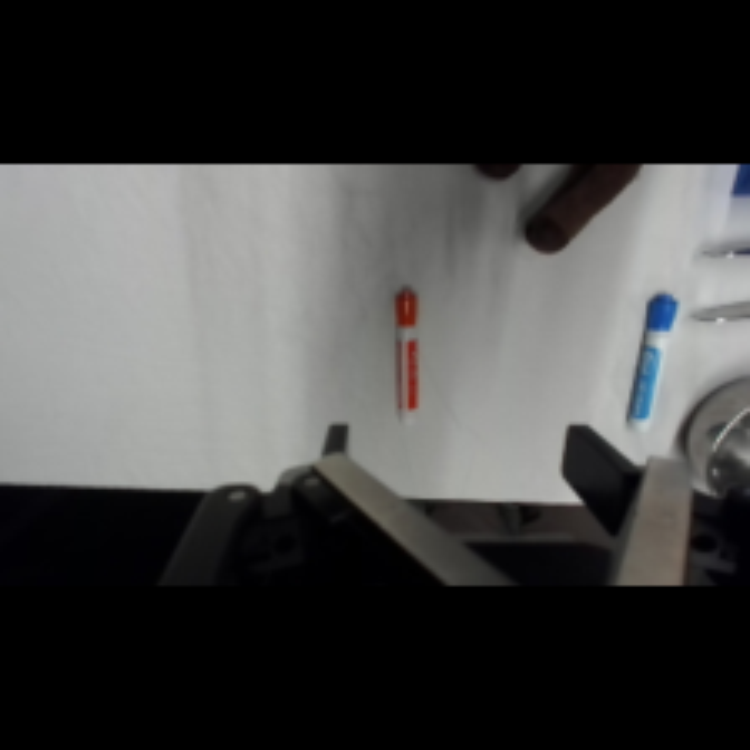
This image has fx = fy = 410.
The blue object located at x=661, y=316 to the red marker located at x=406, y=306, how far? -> 212 mm
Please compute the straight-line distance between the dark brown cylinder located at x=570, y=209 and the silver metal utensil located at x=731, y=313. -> 193 mm
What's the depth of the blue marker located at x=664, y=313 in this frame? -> 336 mm
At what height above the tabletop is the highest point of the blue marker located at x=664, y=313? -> 16 mm
